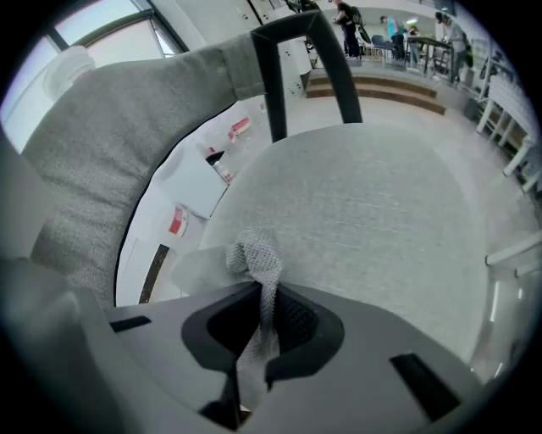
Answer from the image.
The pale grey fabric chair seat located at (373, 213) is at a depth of 100 mm.
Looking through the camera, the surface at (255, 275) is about 98 mm away.
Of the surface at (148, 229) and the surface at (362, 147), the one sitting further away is the surface at (148, 229).
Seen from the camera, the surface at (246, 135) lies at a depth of 1057 mm.
